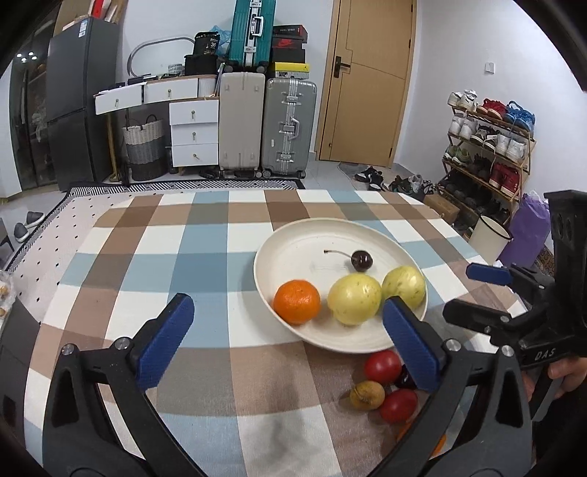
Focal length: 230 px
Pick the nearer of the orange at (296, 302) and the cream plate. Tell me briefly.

Looks like the orange.

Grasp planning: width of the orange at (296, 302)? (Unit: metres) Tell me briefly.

It measures about 0.040 m.

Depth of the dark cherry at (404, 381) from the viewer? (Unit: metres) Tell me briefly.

It's roughly 0.136 m from the lens.

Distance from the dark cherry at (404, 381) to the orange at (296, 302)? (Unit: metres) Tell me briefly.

That's roughly 0.121 m.

